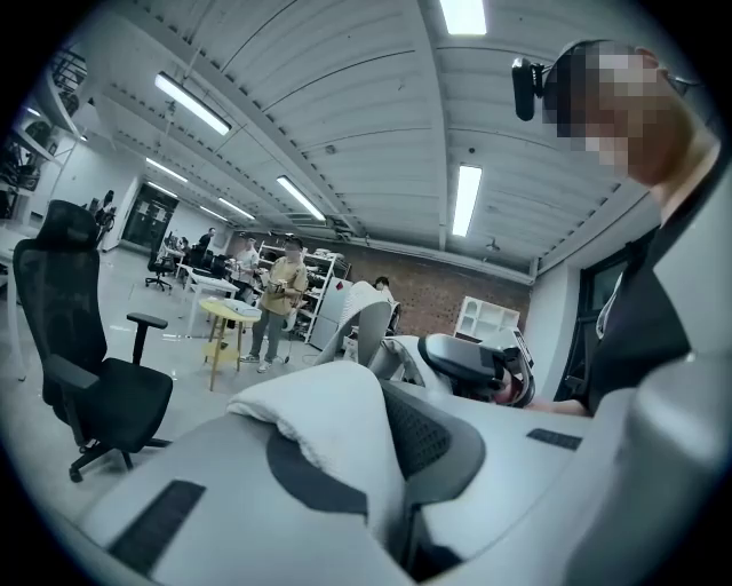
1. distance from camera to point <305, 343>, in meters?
around 3.511 m
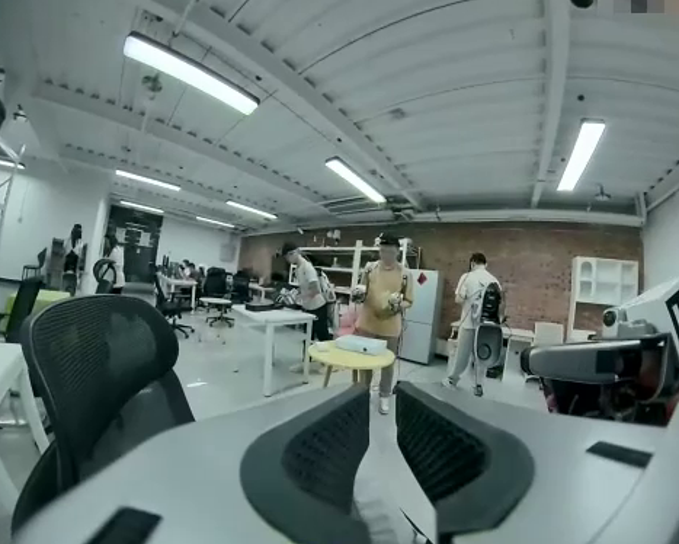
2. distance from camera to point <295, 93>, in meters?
around 1.646 m
